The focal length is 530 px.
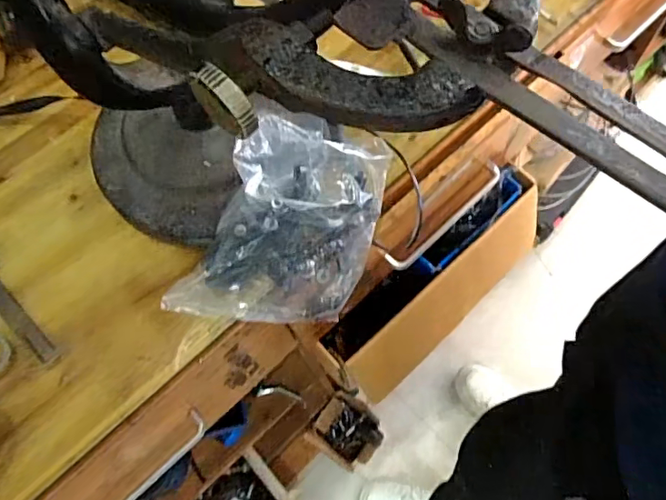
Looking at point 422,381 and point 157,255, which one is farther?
point 422,381

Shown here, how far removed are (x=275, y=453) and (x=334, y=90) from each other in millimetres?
1116

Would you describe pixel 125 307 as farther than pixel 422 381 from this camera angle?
No

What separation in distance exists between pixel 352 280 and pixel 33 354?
32.2cm

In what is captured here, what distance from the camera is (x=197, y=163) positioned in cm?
54.4

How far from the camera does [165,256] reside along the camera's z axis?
1.871 ft

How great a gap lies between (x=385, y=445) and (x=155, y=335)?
839 millimetres

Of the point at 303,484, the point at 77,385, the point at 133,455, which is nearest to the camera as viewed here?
the point at 77,385

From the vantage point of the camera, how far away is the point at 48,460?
19.66 inches

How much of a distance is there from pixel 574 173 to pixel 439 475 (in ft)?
2.370

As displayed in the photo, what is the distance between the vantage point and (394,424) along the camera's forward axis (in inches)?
48.68

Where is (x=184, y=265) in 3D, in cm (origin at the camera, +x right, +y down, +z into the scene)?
(-15.4, 1.7, 56.7)

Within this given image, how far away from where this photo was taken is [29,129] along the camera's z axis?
64.0 cm

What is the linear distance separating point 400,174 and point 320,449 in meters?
0.799

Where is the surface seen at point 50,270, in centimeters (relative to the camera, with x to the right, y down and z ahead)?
(-29.3, 2.1, 57.4)

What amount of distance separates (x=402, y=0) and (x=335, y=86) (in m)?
0.044

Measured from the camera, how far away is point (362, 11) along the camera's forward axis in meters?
0.192

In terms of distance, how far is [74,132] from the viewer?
63.0cm

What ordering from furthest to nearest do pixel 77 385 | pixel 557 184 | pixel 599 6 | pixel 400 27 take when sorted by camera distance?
pixel 557 184 > pixel 599 6 > pixel 77 385 > pixel 400 27

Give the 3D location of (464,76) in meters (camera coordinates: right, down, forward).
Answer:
(0.046, -0.060, 0.180)

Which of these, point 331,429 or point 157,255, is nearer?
point 157,255

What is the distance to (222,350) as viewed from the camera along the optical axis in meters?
0.547

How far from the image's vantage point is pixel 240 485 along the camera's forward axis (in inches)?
41.75
